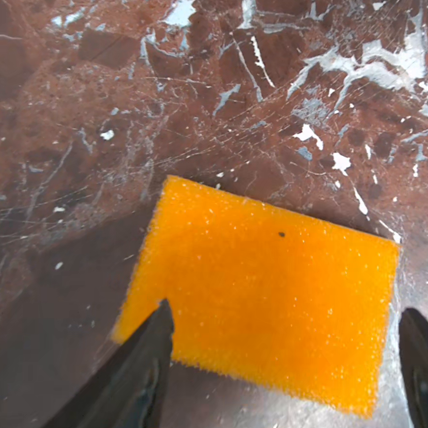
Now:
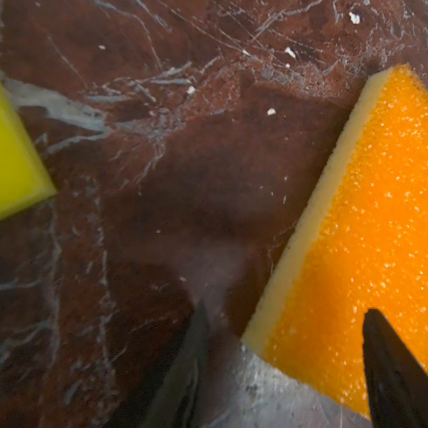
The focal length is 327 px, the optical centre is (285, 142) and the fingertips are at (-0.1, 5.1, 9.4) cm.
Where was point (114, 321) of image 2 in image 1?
out of view
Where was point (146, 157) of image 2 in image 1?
out of view
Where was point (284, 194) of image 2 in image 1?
[91, 320]
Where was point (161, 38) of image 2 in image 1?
out of view
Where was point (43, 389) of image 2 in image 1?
out of view
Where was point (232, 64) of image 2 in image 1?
[17, 252]
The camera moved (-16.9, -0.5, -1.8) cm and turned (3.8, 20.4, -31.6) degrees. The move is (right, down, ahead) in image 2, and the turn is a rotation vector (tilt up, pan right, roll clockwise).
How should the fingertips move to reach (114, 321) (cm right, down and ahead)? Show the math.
Same point in image 1: out of view, so can't triangulate
Depth ≈ 9.3 cm
Right of the camera ≈ -4.8 cm
Down from the camera ≈ 4.7 cm
Offset = (right, down, depth) - fingertips = (-4.8, 4.7, 9.3) - (-0.1, 5.1, 9.4) = (-4.7, -0.4, -0.1) cm
Between the fingers? maybe
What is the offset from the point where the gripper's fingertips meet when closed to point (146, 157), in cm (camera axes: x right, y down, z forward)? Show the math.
Same point in image 1: out of view, so can't triangulate
Depth ≈ 10.3 cm
Right of the camera = (x - centre x) * depth / focal length = (146 - 285) * 10.3 / 327 = -4.4 cm
Down from the camera = (y - centre y) * depth / focal length = (157 - 142) * 10.3 / 327 = 0.5 cm
Offset = (right, down, depth) - fingertips = (-4.4, 0.5, 10.3) - (-0.1, 5.1, 9.4) = (-4.3, -4.6, 0.9) cm
Between the fingers? no
